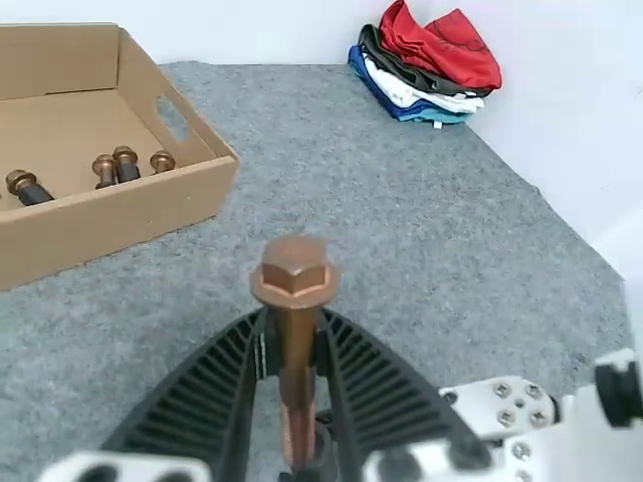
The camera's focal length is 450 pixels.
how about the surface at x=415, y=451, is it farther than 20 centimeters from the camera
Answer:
No
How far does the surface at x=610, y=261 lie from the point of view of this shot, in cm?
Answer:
61.2 centimeters or so.
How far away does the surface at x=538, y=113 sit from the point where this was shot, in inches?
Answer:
25.1 inches or so.
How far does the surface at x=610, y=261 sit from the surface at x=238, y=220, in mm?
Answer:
Approximately 508 millimeters.
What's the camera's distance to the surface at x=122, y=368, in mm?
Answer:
It's 291 millimeters away.
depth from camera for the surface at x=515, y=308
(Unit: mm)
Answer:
I'd estimate 482 millimeters.
